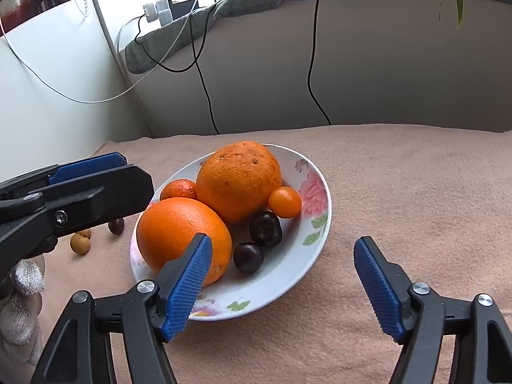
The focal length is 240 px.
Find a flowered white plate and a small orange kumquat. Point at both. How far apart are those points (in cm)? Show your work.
Flowered white plate: at (311, 242), depth ≈ 15.6 cm
Small orange kumquat: at (284, 201), depth ≈ 17.6 cm
Difference in the image plane ≈ 3.1 cm
Depth difference = 17.6 - 15.6 = 2.0 cm
Straight-line distance = √(difference in the image plane² + depth difference²) = √(3.1² + 2.0²) = 3.7 cm
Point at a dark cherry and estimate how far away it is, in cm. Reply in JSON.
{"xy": [116, 226], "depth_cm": 23.5}
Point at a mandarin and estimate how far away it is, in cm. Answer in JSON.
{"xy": [179, 190], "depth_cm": 19.8}
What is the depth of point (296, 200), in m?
0.179
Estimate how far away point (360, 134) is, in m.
0.275
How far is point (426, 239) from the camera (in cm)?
15.9
